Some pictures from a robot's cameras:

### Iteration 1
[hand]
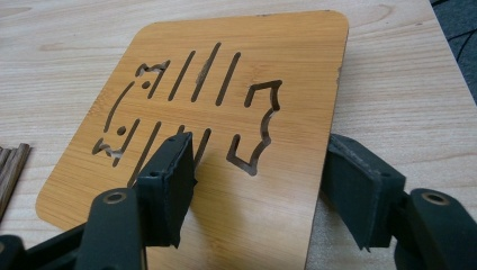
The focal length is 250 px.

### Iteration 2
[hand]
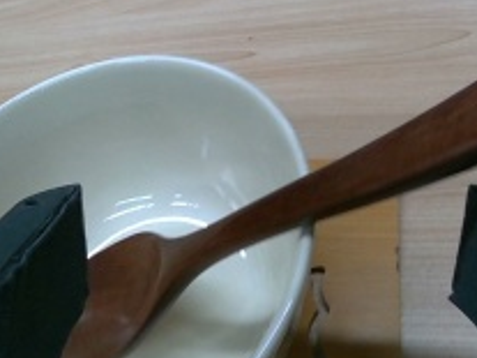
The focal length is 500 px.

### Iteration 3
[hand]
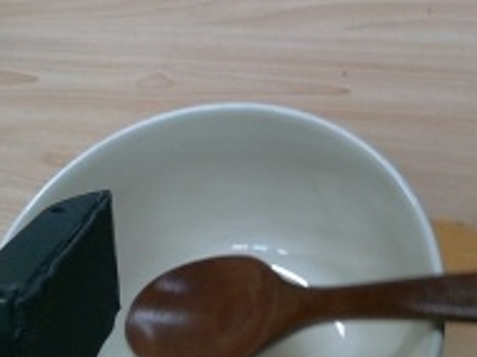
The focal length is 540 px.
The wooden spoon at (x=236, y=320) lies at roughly 15 centimeters from the camera.
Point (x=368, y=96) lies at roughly 26 centimeters from the camera.
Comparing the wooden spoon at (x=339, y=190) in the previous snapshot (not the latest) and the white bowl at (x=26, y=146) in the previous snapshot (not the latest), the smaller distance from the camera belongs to the wooden spoon.
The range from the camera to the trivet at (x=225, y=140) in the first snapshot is 9 centimeters.
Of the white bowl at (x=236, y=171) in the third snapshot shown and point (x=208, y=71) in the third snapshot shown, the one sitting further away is point (x=208, y=71) in the third snapshot shown.
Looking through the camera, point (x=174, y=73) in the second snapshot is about 15 centimeters away.
